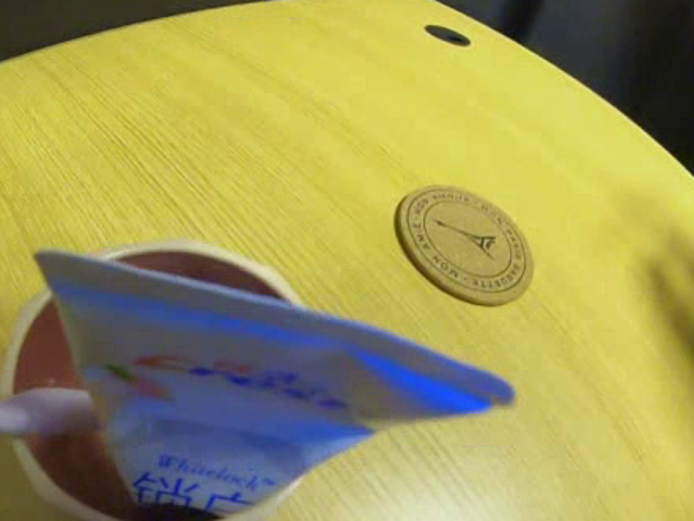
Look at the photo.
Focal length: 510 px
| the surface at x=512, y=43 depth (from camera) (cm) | 64.2 |
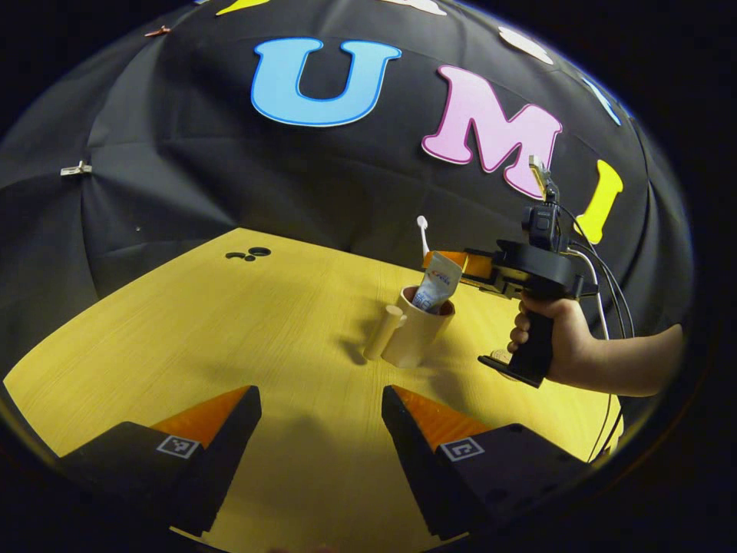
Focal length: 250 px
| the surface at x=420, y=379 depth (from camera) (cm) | 41.5 |
